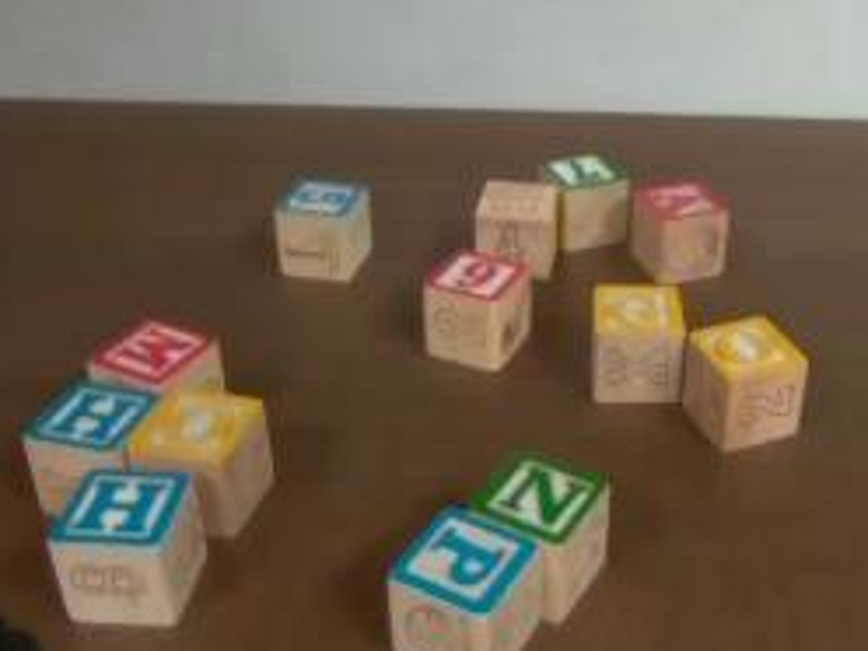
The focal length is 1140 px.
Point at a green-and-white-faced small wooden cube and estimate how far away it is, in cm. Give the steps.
Pixel: (547, 502)
Edges: (487, 485), (599, 569)
Size in the image = sqrt((599 - 487)^2 + (569 - 485)^2) = 140 px
True size: about 4.0 cm
Distance from the camera = focal length * true size / size in the image = 1140 * 4.0 / 140 = 32.6 cm
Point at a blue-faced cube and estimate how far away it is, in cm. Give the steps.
Pixel: (127, 544)
Edges: (50, 547), (204, 547)
Size in the image = 204 - 50 = 154 px
True size: about 3.9 cm
Distance from the camera = focal length * true size / size in the image = 1140 * 3.9 / 154 = 28.9 cm
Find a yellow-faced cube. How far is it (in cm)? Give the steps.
Pixel: (743, 365)
Edges: (682, 398), (805, 368)
Size in the image = sqrt((805 - 682)^2 + (398 - 368)^2) = 127 px
True size: about 4.4 cm
Distance from the camera = focal length * true size / size in the image = 1140 * 4.4 / 127 = 39.5 cm
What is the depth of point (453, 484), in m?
0.36
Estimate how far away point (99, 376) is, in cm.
36.4
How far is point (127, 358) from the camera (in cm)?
36.9
